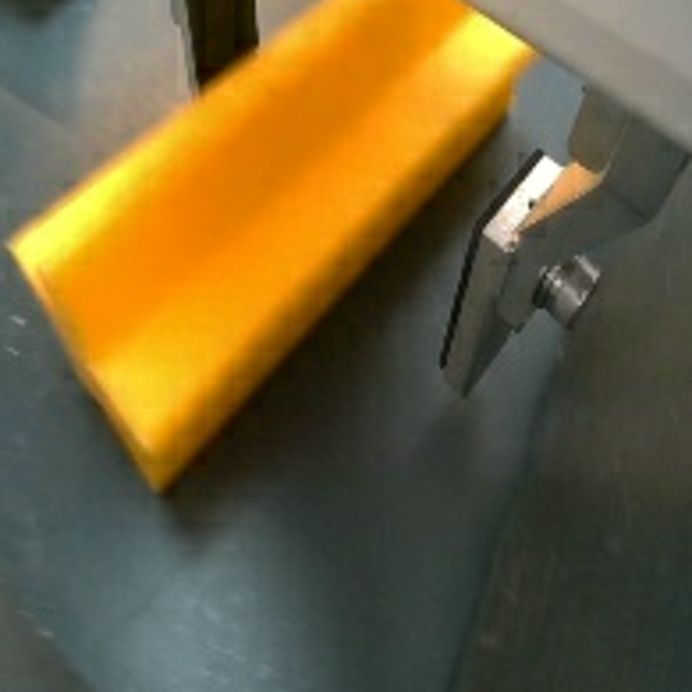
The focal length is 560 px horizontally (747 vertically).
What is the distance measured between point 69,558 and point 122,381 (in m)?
0.04

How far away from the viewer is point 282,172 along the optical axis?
5.02 inches

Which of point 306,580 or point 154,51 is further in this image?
point 154,51

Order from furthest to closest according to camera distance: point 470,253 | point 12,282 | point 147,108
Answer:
1. point 147,108
2. point 12,282
3. point 470,253

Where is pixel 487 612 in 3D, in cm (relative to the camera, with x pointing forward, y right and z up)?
(11.5, 2.9, -4.0)

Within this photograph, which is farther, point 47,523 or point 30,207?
point 30,207

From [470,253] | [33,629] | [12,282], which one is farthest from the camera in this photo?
[12,282]

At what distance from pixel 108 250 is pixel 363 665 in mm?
86

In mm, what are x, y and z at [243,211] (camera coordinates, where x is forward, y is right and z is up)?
(122, -23, 23)

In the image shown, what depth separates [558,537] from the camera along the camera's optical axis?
0.372 ft

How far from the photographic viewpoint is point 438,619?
0.12 meters

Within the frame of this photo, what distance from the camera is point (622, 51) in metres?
0.06

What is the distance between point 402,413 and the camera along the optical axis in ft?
0.47

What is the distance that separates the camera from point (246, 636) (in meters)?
0.12

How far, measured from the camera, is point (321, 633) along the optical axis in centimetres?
12.1

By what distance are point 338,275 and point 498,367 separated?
51mm

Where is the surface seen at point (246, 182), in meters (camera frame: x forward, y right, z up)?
(0.125, -0.023, 0.028)

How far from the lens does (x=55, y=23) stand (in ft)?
0.67

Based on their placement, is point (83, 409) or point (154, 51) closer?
point (83, 409)

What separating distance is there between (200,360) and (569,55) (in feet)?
0.25

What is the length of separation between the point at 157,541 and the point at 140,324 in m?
0.04

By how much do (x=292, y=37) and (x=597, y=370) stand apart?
0.325 ft

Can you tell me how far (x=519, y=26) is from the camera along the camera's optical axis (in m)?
0.07
